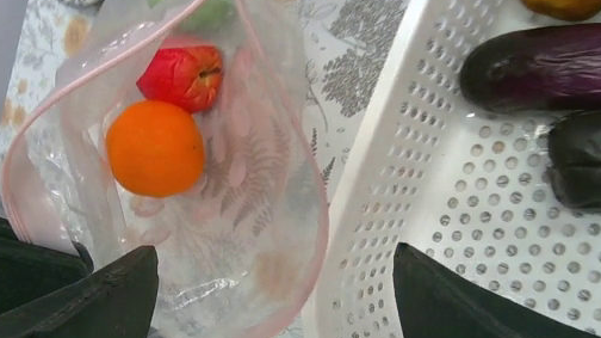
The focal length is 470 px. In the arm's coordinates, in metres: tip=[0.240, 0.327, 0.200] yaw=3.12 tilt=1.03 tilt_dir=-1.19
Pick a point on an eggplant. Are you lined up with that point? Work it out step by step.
Eggplant: pixel (590, 66)
Going straight down, the gripper lands at: (437, 236)
Error right in the image ≈ 0.085 m
Error up in the image ≈ 0.084 m
Image right, in the arm's axes = (cos(yaw), sin(yaw)) = (cos(3.12), sin(3.12)) = (-1.000, 0.022)
Image up, in the arm's axes = (-sin(yaw), cos(yaw)) = (-0.022, -1.000)
Move = error right × image right + error up × image up = 0.085 × (-1.000, 0.022) + 0.084 × (-0.022, -1.000) = (-0.087, -0.082) m
Target = tip + move = (0.240, 0.327) + (-0.087, -0.082) = (0.153, 0.245) m
Distance to move = √((-0.087)² + (-0.082)²) = 0.120 m
Lined up (within 0.02 m)? 0.120 ≥ 0.02, so no
